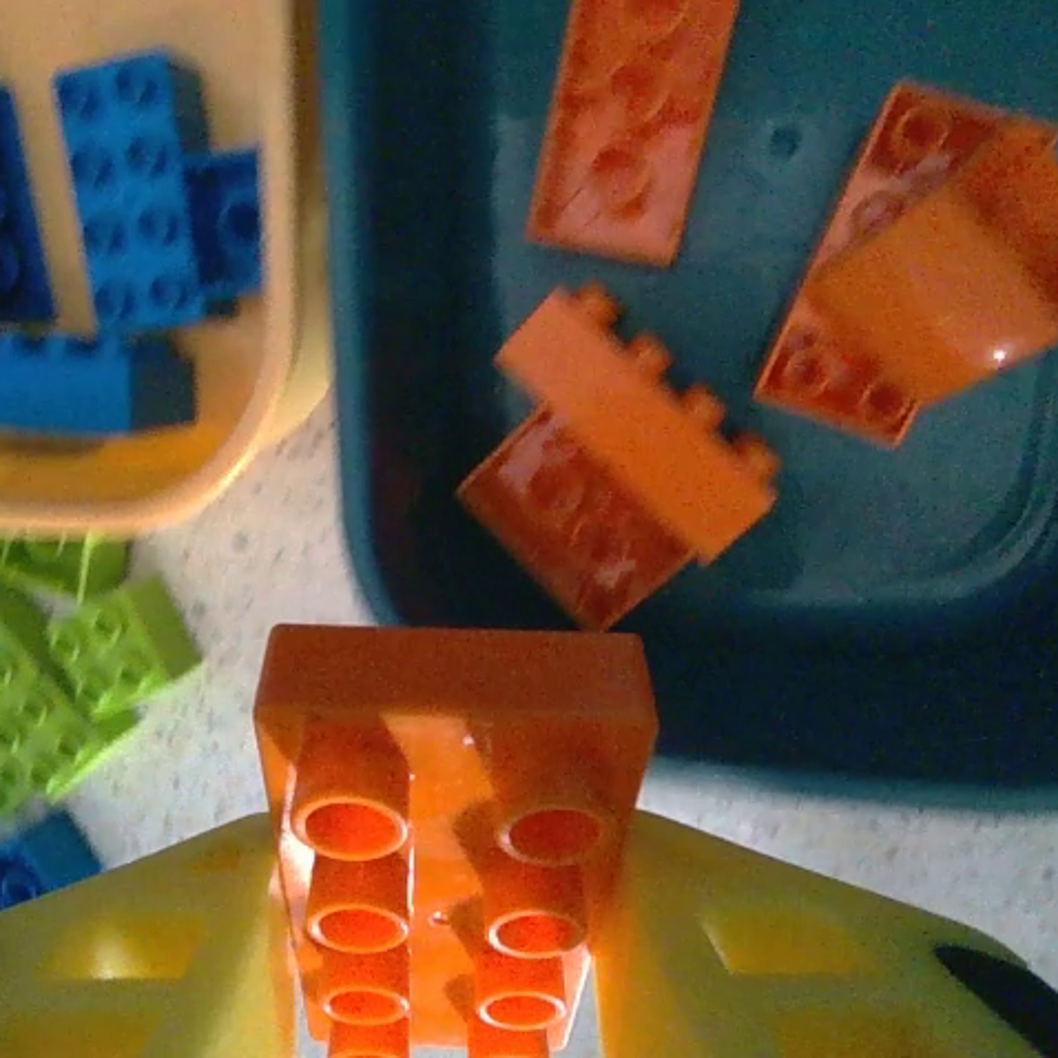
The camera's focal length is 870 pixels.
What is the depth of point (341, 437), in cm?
16.3
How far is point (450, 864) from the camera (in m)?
0.08
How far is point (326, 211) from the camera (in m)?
0.17
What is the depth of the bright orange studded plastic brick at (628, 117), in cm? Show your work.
Actual size ≈ 3.2 cm
Edges: (552, 101), (705, 133)
Size in pixels = √((705 - 552)² + (133 - 101)²) = 156 px
Distance from the camera = focal length · actual size / size in pixels = 870 · 3.2 / 156 = 17.8 cm
